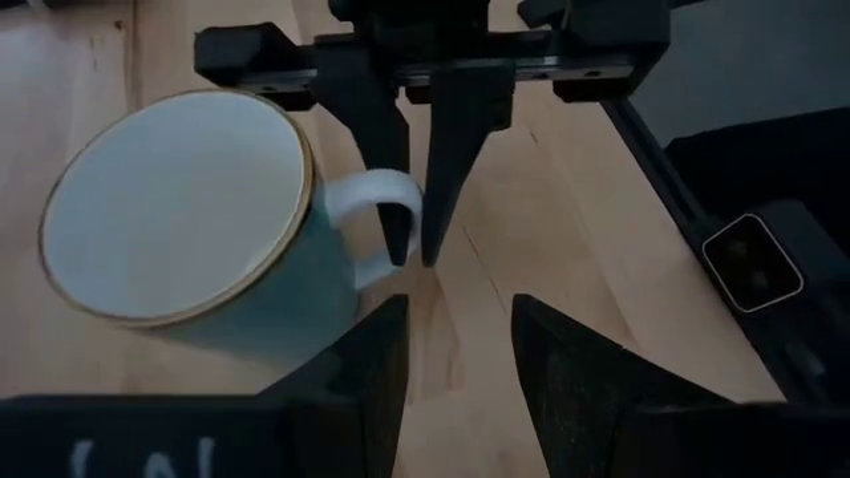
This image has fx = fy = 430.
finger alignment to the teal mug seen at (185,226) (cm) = left: 8.7, up: 1.4
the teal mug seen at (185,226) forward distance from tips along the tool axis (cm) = 3.3
